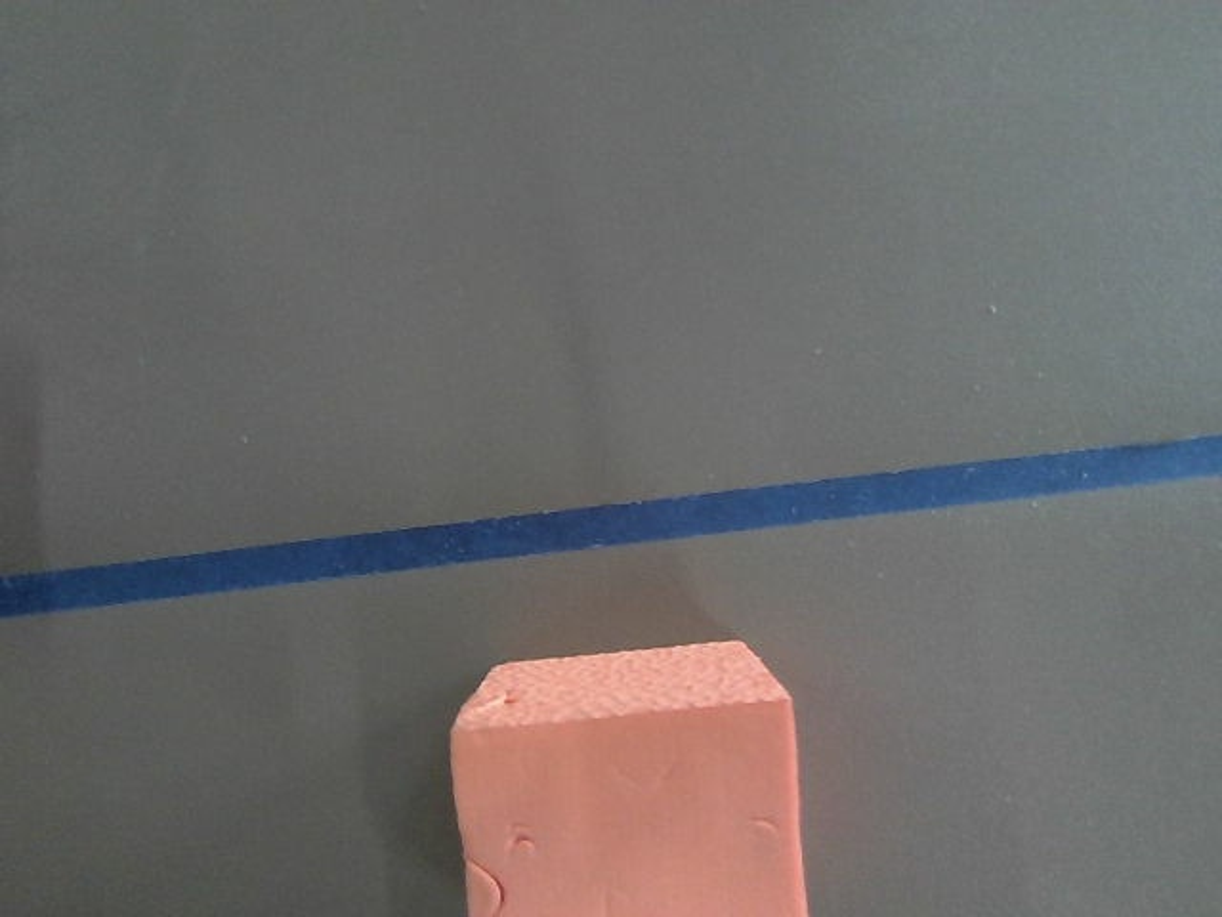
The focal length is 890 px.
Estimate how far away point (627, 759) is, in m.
0.148
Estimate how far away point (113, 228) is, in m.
0.213
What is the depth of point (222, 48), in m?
0.214
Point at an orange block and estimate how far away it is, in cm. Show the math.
Position in the image: (625, 782)
Endpoints: (456, 800), (797, 777)
Size in pixels = sqrt((797 - 456)^2 + (800 - 777)^2) = 342 px
True size ≈ 5.7 cm
Distance from the camera = focal length * true size / size in pixels = 890 * 5.7 / 342 = 14.8 cm
